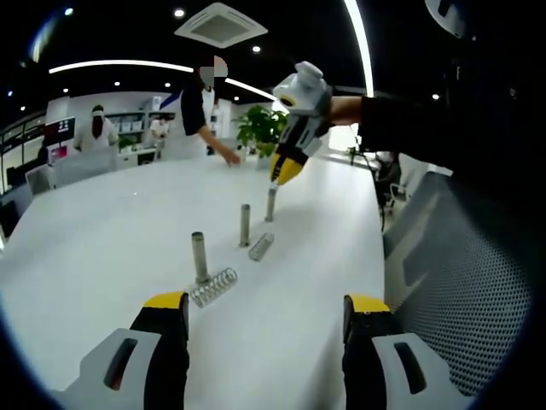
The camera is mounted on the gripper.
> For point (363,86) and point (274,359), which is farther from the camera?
point (363,86)
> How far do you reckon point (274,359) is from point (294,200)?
15.6 inches
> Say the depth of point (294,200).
18.5 inches
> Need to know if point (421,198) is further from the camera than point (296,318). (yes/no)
yes
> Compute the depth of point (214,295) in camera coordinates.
6.3 inches
